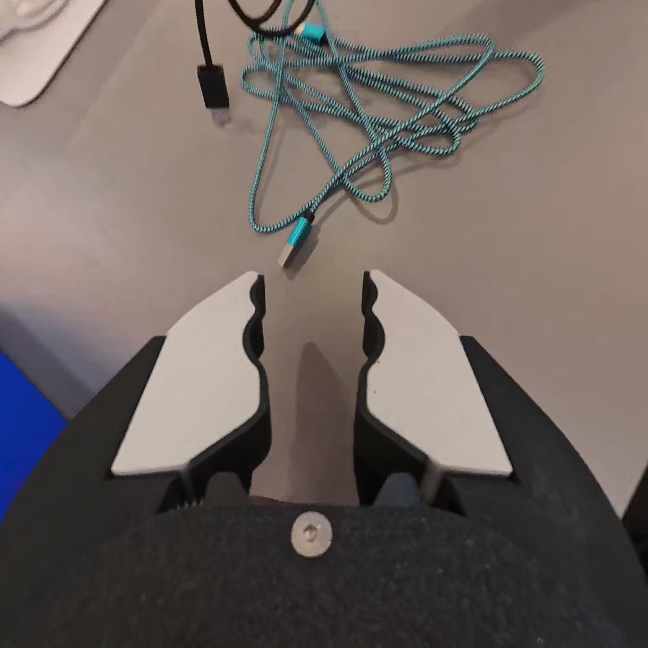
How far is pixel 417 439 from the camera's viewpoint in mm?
69

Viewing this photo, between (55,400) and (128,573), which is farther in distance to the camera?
(55,400)

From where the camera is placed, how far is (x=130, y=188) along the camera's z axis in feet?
0.777

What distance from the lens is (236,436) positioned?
6.8 cm

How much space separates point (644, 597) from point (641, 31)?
251 millimetres

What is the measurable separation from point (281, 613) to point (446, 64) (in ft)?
0.826

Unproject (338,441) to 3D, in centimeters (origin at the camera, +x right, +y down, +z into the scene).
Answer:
(0.7, 5.7, 17.1)

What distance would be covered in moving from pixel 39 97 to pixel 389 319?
389mm

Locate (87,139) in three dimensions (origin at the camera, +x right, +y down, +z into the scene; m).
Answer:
(-0.191, -0.149, 0.258)

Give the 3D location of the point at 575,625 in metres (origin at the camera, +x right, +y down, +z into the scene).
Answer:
(0.030, 0.036, 0.045)

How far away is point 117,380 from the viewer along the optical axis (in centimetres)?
7.9

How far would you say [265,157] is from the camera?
0.690 feet

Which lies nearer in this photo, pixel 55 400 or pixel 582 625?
pixel 582 625

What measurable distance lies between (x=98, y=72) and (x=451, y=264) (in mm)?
333

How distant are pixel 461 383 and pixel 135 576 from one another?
69 millimetres

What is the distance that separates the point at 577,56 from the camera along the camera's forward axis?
0.172m

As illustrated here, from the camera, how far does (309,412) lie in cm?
17.7

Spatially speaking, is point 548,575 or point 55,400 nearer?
point 548,575

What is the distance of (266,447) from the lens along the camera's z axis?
0.079 m

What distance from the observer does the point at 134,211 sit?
0.232 metres

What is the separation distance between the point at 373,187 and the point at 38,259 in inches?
9.92
